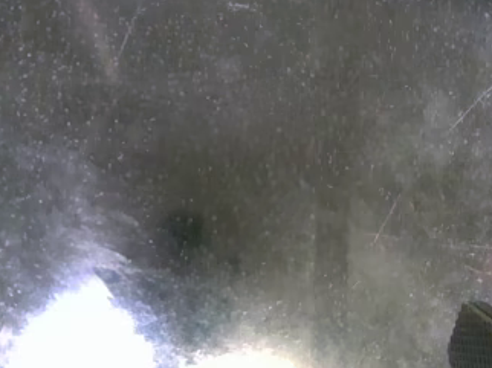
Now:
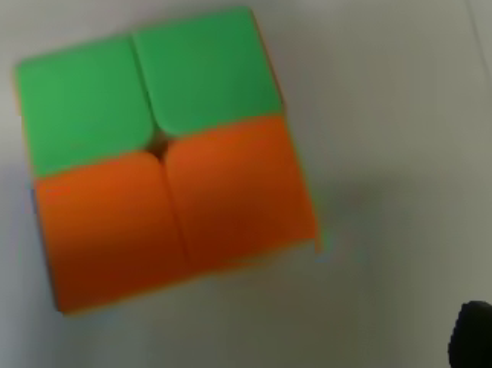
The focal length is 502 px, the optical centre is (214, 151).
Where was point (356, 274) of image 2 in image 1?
out of view
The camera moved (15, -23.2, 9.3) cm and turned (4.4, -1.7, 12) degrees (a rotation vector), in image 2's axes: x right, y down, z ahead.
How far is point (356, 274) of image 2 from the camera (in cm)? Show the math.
In image 1: out of view, so can't triangulate
Depth by eye ≈ 15.0 cm
